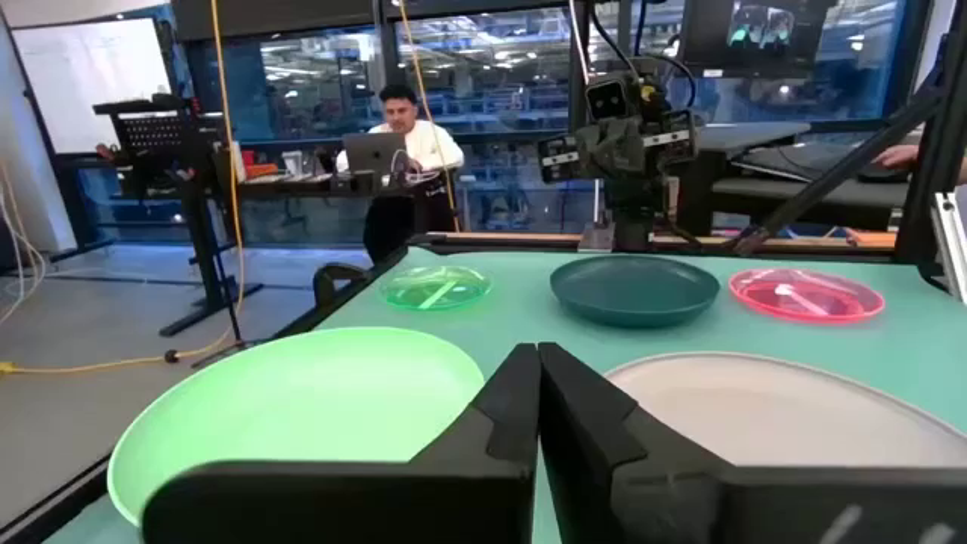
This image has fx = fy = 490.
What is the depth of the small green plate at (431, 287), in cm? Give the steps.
Physical span ~ 14.4 cm
Edge pixels: (383, 292), (490, 283)
Apparent span = sqrt((490 - 383)**2 + (292 - 283)**2) = 107 px
Depth = focal length * physical span / apparent span = 490 * 14.4 / 107 = 65.9 cm
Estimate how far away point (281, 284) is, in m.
3.097
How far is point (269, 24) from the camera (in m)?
3.107
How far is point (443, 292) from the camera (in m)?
0.643
